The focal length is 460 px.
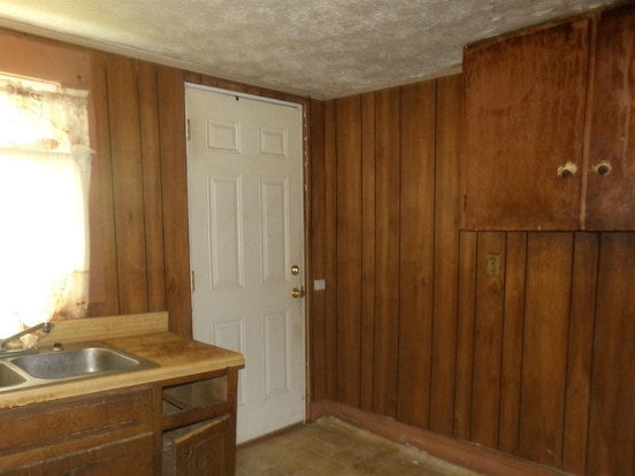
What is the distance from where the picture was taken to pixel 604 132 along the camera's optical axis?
1.73m

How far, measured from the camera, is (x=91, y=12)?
68.9 inches

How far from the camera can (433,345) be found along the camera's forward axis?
2.69 metres

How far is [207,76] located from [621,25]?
190cm

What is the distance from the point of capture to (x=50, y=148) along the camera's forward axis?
1.94 meters

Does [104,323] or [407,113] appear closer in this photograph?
[104,323]

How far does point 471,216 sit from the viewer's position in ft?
6.90

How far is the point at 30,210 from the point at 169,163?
0.70m

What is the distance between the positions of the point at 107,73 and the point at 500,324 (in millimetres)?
2334

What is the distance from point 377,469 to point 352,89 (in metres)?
2.28

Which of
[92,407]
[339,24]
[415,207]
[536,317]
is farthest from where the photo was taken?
[415,207]

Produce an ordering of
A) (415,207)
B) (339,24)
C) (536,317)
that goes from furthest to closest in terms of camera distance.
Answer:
1. (415,207)
2. (536,317)
3. (339,24)

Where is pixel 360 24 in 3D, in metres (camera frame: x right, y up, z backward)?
(0.18, 0.89, -1.91)

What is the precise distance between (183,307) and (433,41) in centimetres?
182

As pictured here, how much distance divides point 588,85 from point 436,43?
0.68 metres

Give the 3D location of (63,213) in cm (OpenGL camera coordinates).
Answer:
(-113, 11, -199)

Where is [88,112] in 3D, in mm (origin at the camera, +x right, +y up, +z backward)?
(-1052, 577, -2056)

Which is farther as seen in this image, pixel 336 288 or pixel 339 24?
pixel 336 288

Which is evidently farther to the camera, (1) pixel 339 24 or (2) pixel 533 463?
(2) pixel 533 463

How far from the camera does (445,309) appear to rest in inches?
104

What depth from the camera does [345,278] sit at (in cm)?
312

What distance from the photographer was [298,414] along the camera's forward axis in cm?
309

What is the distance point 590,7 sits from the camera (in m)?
1.75
